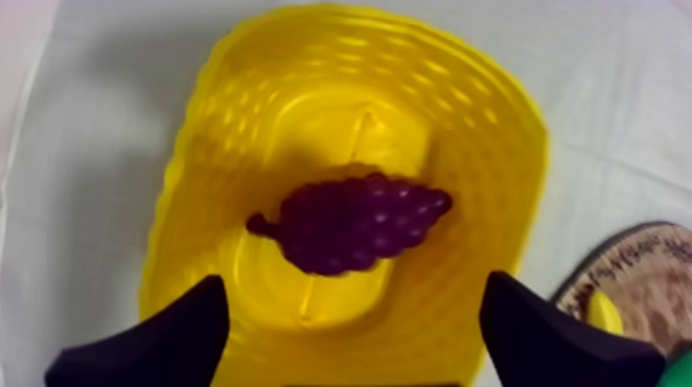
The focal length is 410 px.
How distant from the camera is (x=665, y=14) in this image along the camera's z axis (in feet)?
1.023

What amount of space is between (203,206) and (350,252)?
9.9cm

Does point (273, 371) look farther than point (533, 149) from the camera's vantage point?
Yes

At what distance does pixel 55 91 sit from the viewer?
0.955 ft

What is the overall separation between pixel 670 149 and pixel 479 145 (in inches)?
10.15

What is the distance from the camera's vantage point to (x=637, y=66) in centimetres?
31.3

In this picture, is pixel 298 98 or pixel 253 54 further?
pixel 298 98

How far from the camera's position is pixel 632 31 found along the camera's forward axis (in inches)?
12.25

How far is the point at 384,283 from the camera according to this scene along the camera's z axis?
30.9 centimetres

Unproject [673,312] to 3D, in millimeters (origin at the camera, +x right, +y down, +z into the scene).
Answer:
(365, 132, 326)

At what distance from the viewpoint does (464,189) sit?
271mm

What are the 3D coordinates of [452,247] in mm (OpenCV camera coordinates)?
(73, 37, 271)

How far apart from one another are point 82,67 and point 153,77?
79 millimetres

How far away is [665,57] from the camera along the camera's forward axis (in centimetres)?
31.4

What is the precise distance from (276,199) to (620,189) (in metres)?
0.312

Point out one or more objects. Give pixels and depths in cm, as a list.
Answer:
- board (644, 269): 31.6 cm
- basket (507, 132): 22.8 cm
- grapes (351, 223): 25.7 cm

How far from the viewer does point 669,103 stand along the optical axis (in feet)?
1.039

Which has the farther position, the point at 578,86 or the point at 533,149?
the point at 578,86
